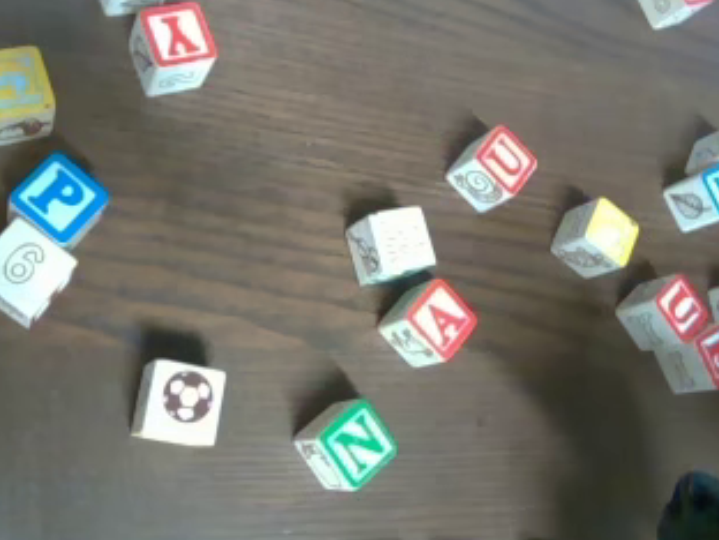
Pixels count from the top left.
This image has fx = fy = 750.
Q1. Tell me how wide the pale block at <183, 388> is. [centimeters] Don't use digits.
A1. Three centimetres

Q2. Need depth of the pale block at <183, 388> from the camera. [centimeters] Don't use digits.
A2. Thirty centimetres

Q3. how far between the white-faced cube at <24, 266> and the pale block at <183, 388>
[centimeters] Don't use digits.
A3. Eight centimetres

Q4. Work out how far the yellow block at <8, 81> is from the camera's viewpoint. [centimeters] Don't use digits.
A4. Thirty-one centimetres

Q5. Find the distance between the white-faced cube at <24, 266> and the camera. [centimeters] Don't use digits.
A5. Twenty-nine centimetres

